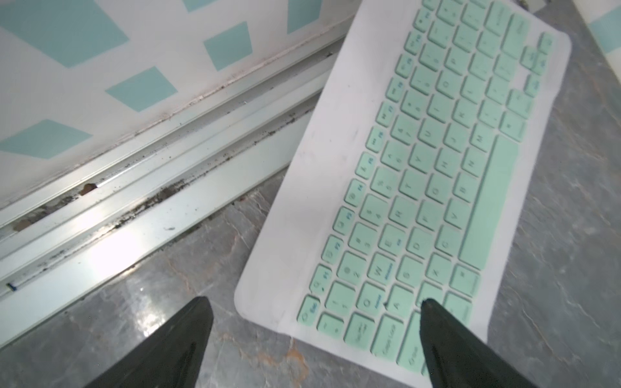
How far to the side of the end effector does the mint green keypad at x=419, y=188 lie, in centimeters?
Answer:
6.5 centimeters to the right.
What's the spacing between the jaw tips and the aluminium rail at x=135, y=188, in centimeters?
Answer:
13.0 centimeters.
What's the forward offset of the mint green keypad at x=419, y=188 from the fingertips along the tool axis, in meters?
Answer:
0.056 meters.
